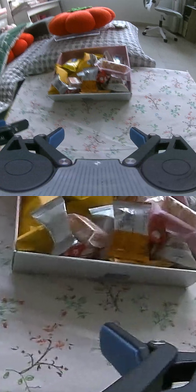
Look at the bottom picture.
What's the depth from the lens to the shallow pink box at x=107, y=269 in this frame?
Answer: Approx. 32 centimetres
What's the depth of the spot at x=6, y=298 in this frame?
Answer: Approx. 29 centimetres
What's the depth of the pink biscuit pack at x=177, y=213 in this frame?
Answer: Approx. 34 centimetres
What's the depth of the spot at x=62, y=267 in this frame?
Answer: Approx. 32 centimetres
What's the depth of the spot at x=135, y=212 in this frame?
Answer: Approx. 33 centimetres
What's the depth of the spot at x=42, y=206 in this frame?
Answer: Approx. 28 centimetres
